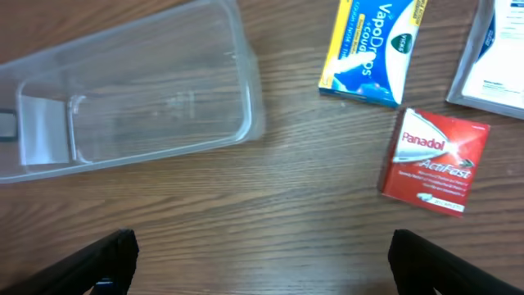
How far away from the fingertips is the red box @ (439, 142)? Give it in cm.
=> approx. 22.6 centimeters
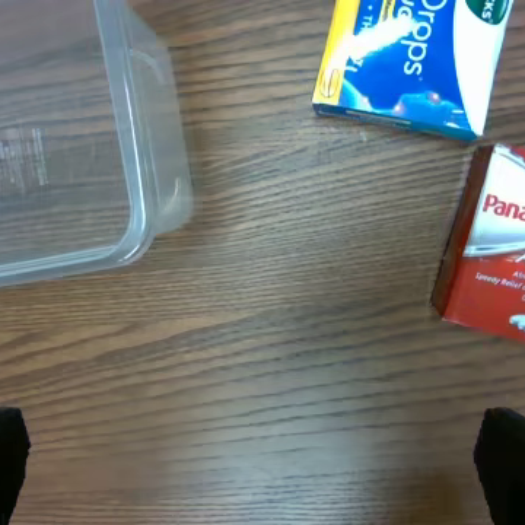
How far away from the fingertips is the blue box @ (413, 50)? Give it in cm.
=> approx. 19.5 centimeters
